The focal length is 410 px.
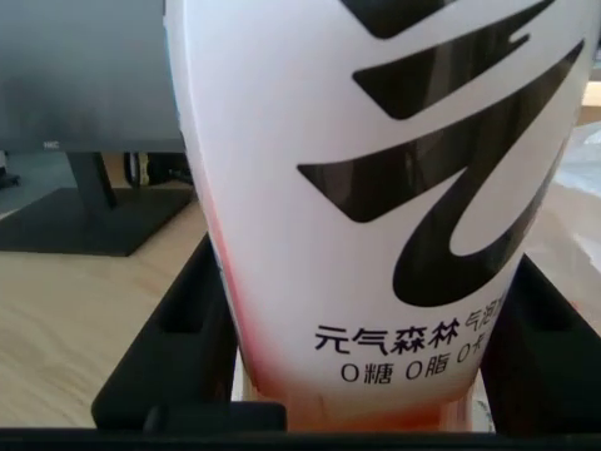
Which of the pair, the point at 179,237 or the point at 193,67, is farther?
the point at 179,237

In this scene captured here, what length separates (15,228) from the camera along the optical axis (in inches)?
21.34

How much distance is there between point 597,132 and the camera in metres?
0.251

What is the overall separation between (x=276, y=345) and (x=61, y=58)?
535 millimetres

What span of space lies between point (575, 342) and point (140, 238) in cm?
47.4

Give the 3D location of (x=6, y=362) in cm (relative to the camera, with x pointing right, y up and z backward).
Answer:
(-22.8, -10.7, -33.0)

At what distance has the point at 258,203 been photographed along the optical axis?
5.8 centimetres

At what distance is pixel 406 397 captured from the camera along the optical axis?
0.077 meters

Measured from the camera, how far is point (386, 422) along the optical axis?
0.081 meters

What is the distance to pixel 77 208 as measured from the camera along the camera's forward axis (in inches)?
22.96

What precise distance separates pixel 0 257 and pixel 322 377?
542mm

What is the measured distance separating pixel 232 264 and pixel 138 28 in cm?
47.4

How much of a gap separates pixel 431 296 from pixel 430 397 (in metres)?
0.027

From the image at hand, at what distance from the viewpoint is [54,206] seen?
60.1 cm

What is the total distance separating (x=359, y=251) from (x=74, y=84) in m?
0.532

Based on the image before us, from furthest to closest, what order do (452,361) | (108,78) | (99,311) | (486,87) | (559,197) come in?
(108,78) > (99,311) > (559,197) > (452,361) > (486,87)

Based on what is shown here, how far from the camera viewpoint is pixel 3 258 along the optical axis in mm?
485

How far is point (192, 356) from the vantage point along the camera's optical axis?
0.075m

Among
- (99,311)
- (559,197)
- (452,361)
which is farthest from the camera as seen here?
(99,311)

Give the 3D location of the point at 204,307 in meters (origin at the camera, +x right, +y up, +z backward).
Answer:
(-0.020, -0.017, -0.088)

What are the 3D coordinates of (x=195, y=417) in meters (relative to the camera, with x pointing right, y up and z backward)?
(-0.016, -0.029, -0.062)

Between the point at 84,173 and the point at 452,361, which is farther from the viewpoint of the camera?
the point at 84,173

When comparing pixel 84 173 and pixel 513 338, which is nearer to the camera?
pixel 513 338
